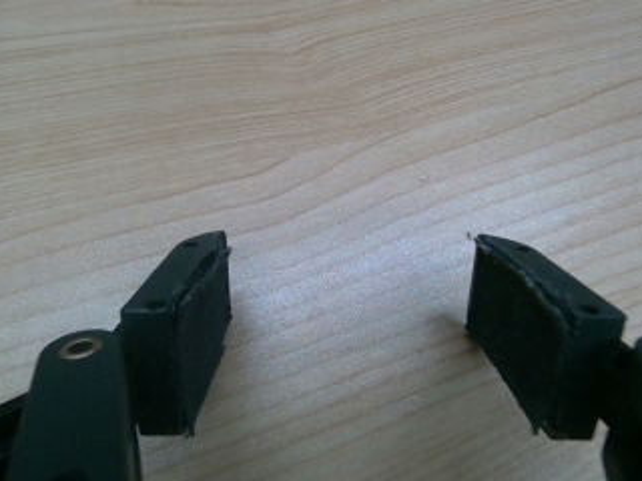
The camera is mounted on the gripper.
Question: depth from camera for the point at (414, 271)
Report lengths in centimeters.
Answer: Roughly 11.6 centimetres

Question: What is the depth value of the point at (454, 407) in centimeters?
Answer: Roughly 9.9 centimetres

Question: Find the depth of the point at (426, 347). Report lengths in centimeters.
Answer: Roughly 10.6 centimetres

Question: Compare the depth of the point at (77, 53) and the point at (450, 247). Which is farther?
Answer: The point at (77, 53)

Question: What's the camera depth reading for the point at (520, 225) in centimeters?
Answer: Roughly 12.6 centimetres

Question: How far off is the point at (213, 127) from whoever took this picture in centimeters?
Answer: Roughly 13.9 centimetres

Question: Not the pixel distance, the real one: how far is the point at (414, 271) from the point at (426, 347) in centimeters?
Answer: Roughly 2.1 centimetres

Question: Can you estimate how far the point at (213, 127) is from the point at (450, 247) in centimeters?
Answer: Roughly 8.2 centimetres

